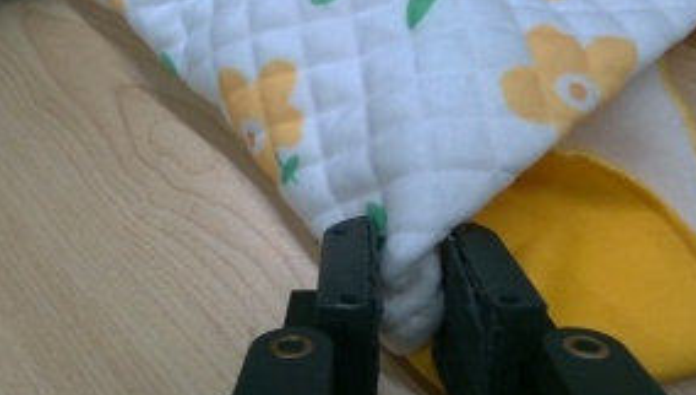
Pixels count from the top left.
**Distance from camera: which is greater, the garment at 417,69 or the spot at pixel 229,226?**
spot at pixel 229,226

**What depth would a depth sensor at the camera report for the spot at pixel 84,62, in m? No need to be exact. Number only.**
0.17

**am i right that the orange cuff at 611,266 is further from camera than the spot at pixel 187,222**
No.

**which one closer to camera, the spot at pixel 412,94 or the spot at pixel 694,106?**
spot at pixel 412,94

**How far does the spot at pixel 165,315 lie from the point of view of this shot, in m? No need to be exact. Number only.**
0.12

**Camera-to-spot at pixel 640,229 range, in m? No need to be exact. Number only.**
0.10

